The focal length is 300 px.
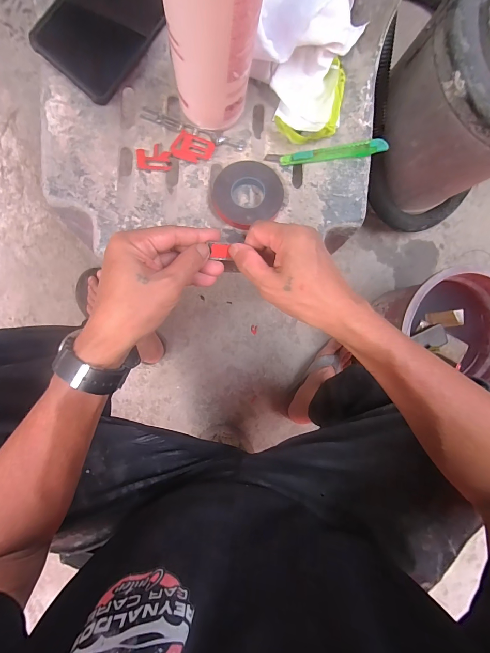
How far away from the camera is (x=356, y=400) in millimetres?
445

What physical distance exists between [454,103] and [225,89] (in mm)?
351

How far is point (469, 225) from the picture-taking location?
809mm

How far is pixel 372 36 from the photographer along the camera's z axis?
1.134 feet

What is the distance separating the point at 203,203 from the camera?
0.362 meters

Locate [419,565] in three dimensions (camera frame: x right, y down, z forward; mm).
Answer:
(192, 262, 331)

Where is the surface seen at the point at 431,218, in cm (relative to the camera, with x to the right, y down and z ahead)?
(45.9, -26.7, 74.3)

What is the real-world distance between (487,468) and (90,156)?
48.4 cm

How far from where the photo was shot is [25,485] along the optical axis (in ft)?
0.803

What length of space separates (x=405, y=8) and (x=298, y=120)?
71.2cm

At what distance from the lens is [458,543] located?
331mm

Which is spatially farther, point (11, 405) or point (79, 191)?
point (79, 191)

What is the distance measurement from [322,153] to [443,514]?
0.433 m

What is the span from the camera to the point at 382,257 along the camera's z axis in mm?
789

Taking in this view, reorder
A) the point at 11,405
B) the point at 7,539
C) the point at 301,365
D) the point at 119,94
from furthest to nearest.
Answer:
the point at 301,365 > the point at 119,94 > the point at 11,405 > the point at 7,539

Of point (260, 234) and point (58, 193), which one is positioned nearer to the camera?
point (260, 234)

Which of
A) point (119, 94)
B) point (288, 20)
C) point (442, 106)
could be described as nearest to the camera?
point (288, 20)

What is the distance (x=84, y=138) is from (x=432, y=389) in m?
0.429

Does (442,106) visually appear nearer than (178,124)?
No

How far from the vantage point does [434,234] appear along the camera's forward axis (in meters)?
0.799

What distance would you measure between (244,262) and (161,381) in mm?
538

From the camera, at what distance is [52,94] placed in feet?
1.043

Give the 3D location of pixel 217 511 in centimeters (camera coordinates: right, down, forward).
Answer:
(-2.8, 19.1, 31.2)
